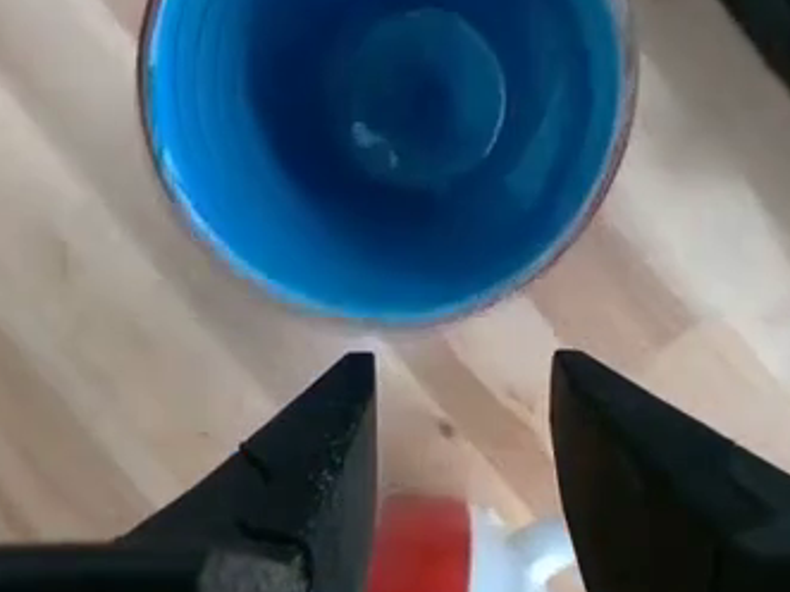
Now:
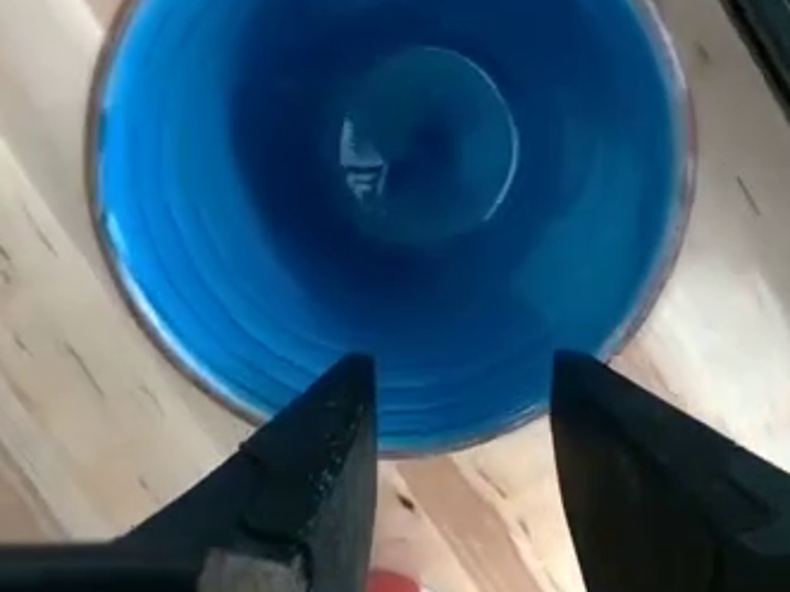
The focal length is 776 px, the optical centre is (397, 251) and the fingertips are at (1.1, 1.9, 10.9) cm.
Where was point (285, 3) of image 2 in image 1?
out of view
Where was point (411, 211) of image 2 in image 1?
[419, 156]
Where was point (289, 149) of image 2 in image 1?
[305, 112]
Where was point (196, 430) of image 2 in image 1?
[247, 382]
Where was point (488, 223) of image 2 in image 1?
[486, 158]
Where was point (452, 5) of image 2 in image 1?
out of view
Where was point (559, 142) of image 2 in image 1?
[535, 78]
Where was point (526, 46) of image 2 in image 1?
out of view
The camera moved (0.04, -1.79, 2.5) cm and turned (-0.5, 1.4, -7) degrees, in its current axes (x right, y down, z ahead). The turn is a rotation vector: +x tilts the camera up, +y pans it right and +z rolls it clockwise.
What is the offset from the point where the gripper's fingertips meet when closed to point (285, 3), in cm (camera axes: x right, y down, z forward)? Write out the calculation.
In image 1: out of view, so can't triangulate
Estimated depth ≈ 13.7 cm
Right of the camera = (x - centre x) * depth / focal length = (285 - 397) * 13.7 / 776 = -2.0 cm
Down from the camera = (y - centre y) * depth / focal length = (3 - 251) * 13.7 / 776 = -4.4 cm
From the fingertips = (right, down, depth) - fingertips = (-2.0, -4.4, 13.7) - (1.1, 1.9, 10.9) = (-3.1, -6.3, 2.8) cm
Between the fingers? no
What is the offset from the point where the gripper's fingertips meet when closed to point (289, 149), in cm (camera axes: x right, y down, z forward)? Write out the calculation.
In image 1: (305, 112)
Lens distortion: small
Without the rotation = (305, 112) rotated by (0.5, -1.4, 7) degrees = (304, 93)
Shift in y = 93 - 149 = -56 px
Pixels from centre = 93 - 251 = -158 px
Depth = (focal length * move down - pixels from centre * move ahead) / shift = (776 * (-1.79) - (-158) * 2.5) / (-56) = (-1389.04 - (-395)) / (-56) = -994.04 / (-56) = 17.8 cm
Right of the camera = (x - centre x) * depth / focal length = (289 - 397) * 17.8 / 776 = -2.5 cm
Down from the camera = (y - centre y) * depth / focal length = (149 - 251) * 17.8 / 776 = -2.3 cm
From the fingertips = (right, down, depth) - fingertips = (-2.5, -2.3, 17.8) - (1.1, 1.9, 10.9) = (-3.6, -4.2, 6.9) cm
Between the fingers? no
